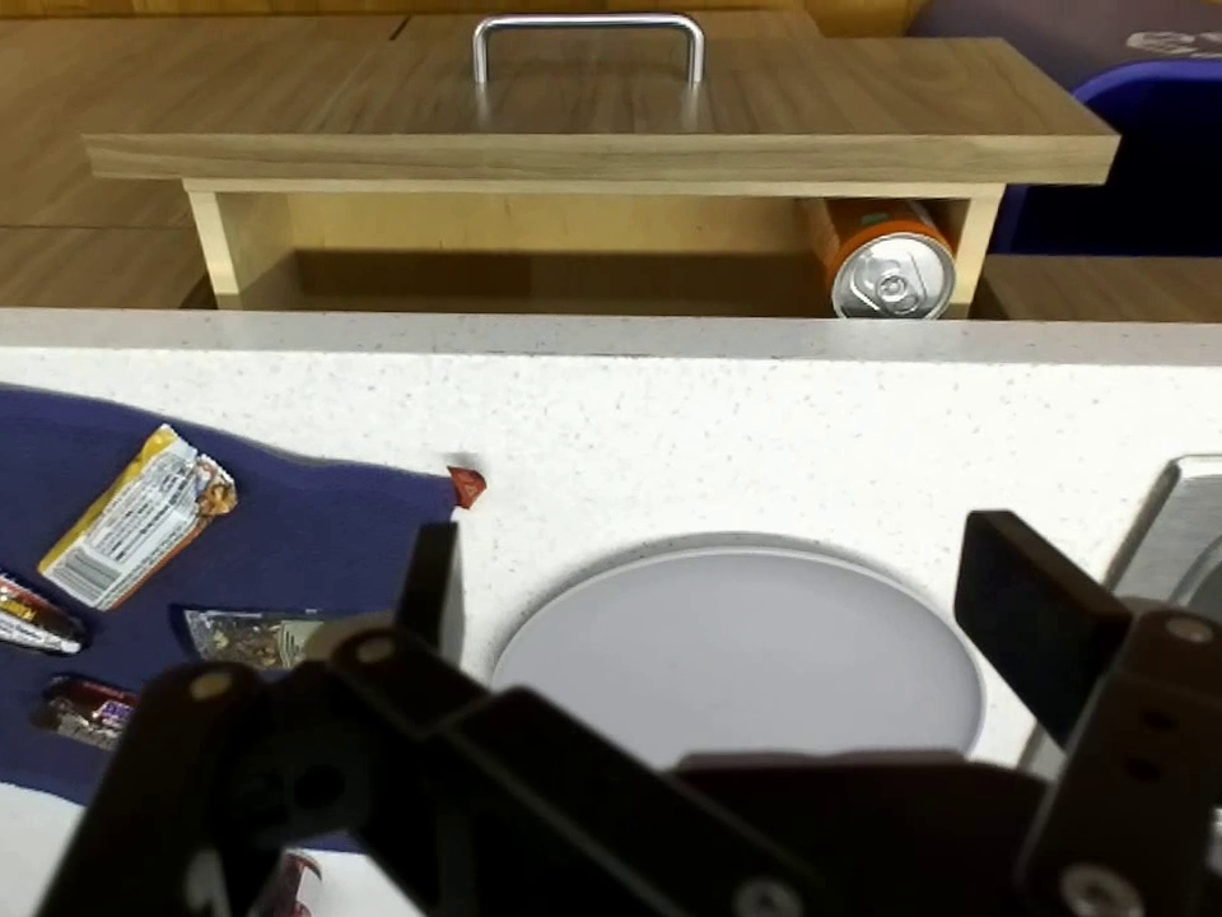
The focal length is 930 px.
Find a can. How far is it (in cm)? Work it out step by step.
Location: (876, 237)
Edges: (819, 258), (952, 258)
Size in the image = 952 - 819 = 133 px
Real size: about 5.7 cm
Depth = focal length * real size / size in the image = 930 * 5.7 / 133 = 39.9 cm
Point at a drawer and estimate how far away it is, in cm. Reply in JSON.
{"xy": [38, 269], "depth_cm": 55.0}
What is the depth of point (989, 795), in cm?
8.9
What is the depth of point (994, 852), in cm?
8.2
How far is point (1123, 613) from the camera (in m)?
0.12
